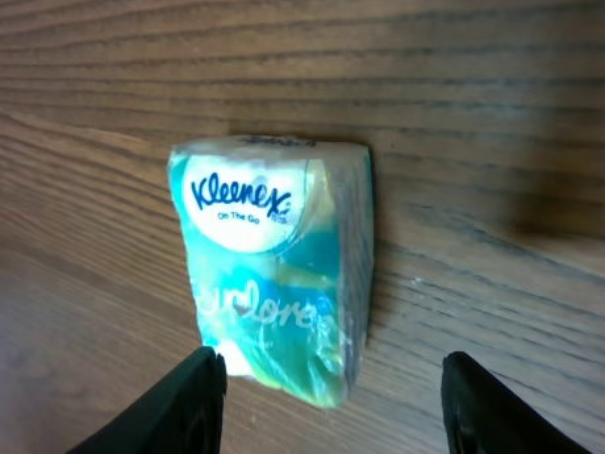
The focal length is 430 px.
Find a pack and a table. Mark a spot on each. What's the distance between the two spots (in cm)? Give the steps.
Pack: at (275, 270), depth ~ 11.0 cm
Table: at (584, 137), depth ~ 9.7 cm
Offset across the image ~ 7.9 cm
Depth offset = 11.0 - 9.7 = 1.3 cm
Distance = sqrt(offset across the image**2 + depth offset**2) = sqrt(7.9**2 + 1.3**2) = 8.0 cm
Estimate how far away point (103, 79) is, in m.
0.158
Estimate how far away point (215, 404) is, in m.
0.081
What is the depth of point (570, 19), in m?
0.091
